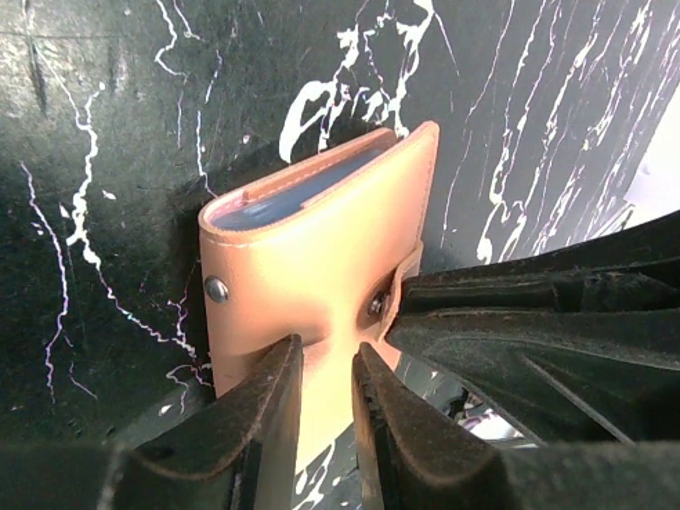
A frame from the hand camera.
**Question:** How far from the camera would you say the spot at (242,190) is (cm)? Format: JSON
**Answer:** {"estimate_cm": 12.2}

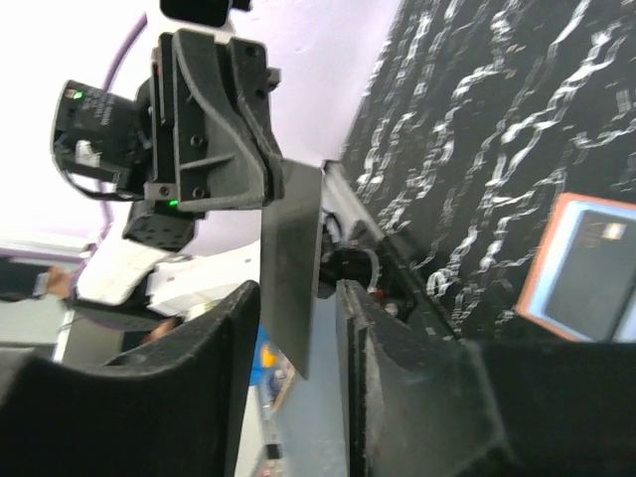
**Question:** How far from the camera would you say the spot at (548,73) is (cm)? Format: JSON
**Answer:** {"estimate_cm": 34.4}

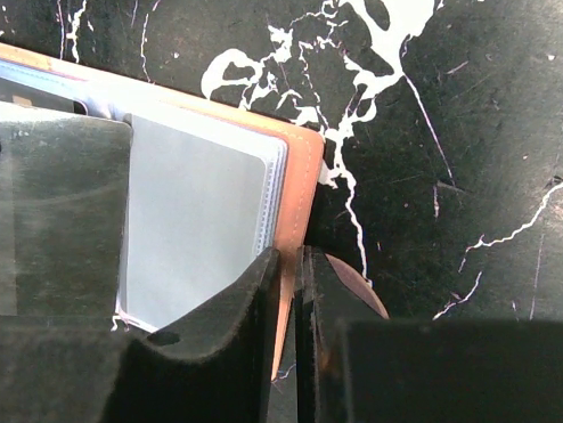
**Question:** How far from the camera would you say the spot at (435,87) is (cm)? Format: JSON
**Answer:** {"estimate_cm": 11.6}

